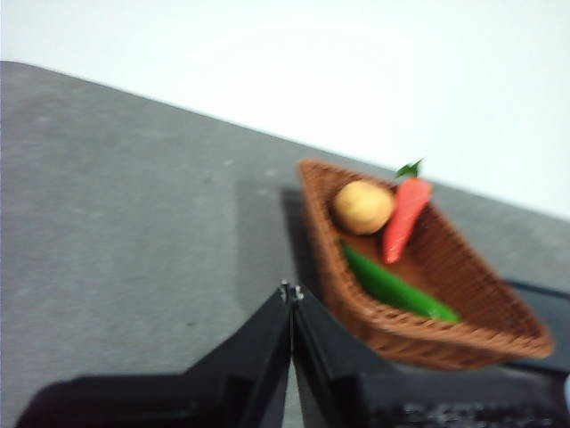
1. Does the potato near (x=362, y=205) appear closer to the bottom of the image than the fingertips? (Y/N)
N
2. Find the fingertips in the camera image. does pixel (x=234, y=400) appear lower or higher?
Lower
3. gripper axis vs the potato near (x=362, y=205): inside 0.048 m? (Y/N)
N
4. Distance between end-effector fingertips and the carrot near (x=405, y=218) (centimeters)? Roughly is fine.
Approx. 38 cm
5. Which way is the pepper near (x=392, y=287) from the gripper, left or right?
Right
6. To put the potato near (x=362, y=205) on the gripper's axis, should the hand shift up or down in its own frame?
Down
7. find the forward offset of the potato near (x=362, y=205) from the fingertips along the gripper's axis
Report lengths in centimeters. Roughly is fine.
Approx. 32 cm
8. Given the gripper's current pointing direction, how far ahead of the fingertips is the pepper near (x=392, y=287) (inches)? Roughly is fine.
Approx. 8 in
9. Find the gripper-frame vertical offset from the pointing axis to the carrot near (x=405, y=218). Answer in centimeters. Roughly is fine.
Down: 10 cm
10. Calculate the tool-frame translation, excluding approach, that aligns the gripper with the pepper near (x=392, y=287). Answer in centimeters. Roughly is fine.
Right: 9 cm and down: 12 cm
